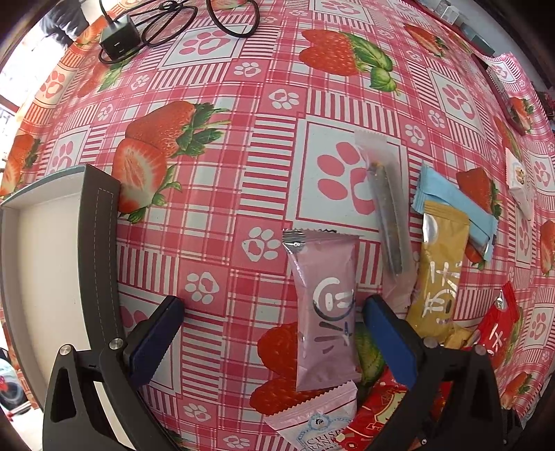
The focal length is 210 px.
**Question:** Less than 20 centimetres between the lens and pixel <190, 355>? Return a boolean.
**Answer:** True

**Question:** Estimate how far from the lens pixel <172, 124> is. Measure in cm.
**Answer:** The camera is 11.1 centimetres from pixel <172, 124>.

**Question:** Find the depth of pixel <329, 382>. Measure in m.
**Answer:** Approximately 0.094 metres.

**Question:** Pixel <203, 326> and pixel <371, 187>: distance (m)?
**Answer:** Looks like 0.119 metres.

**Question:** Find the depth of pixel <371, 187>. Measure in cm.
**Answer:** I'd say 10.8 centimetres.

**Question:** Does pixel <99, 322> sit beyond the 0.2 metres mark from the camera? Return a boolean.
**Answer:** False

